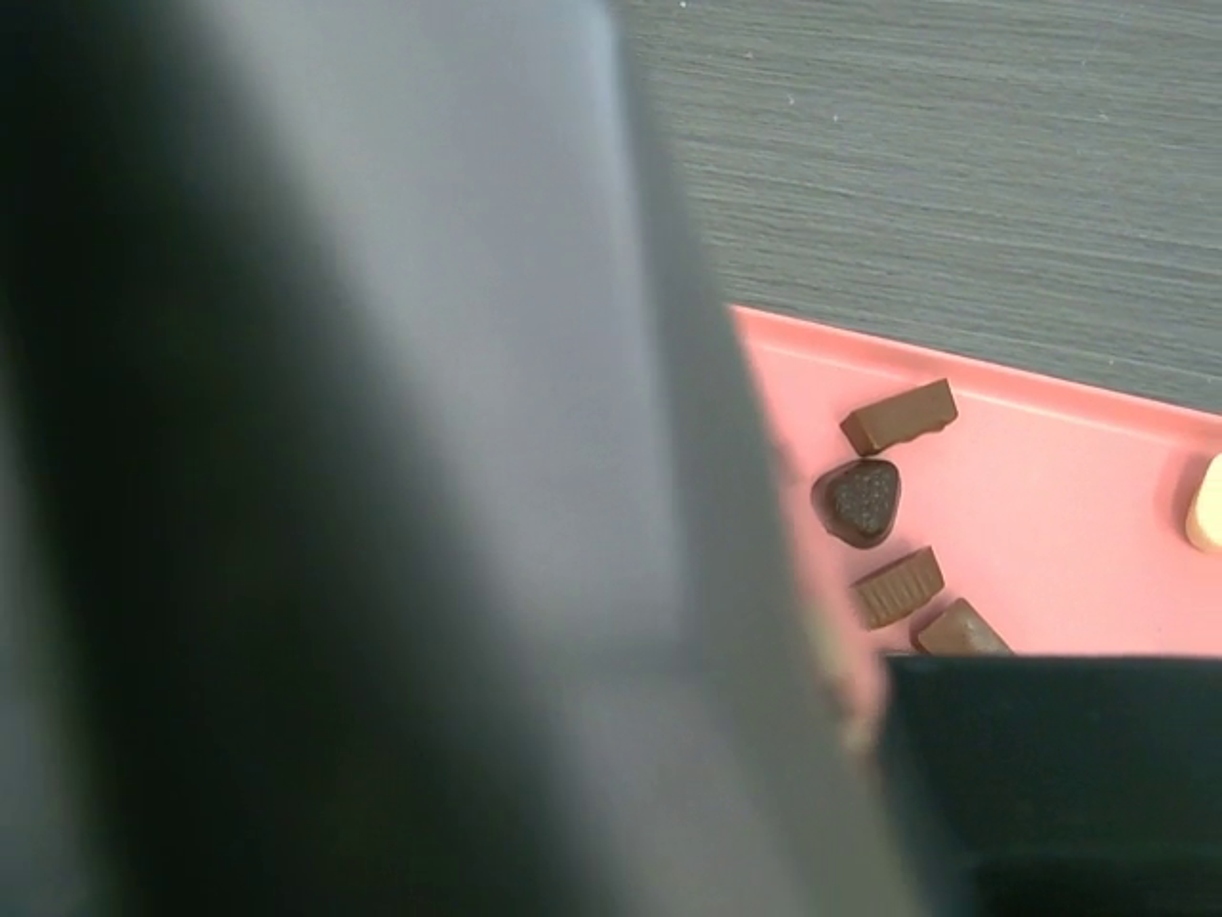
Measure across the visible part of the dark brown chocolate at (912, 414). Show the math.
True span: about 3.8 cm
Edge pixels: (849, 438), (953, 399)
Apparent span = sqrt((953 - 849)^2 + (438 - 399)^2) = 111 px
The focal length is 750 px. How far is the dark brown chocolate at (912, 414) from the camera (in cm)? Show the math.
Distance from the camera = focal length * true span / apparent span = 750 * 3.8 / 111 = 25.7 cm
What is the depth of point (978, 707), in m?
0.033
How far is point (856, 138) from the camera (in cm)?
31.8
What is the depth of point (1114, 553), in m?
0.257
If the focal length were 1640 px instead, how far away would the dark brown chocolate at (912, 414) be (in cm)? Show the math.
Distance from the camera = focal length * true span / apparent span = 1640 * 3.8 / 111 = 56.1 cm
